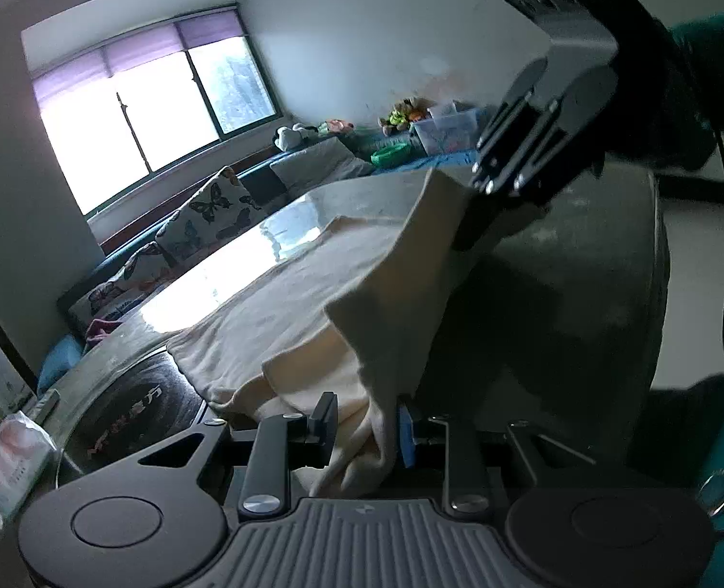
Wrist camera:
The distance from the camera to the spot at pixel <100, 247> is 1.64 m.
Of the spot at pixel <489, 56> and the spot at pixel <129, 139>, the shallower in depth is the spot at pixel <489, 56>.
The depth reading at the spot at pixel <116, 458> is 0.24 m.
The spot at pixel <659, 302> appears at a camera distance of 0.18 m.
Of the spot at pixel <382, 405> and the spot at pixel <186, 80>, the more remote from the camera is the spot at pixel <186, 80>.
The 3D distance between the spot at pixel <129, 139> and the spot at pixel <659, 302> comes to 3.16 m.
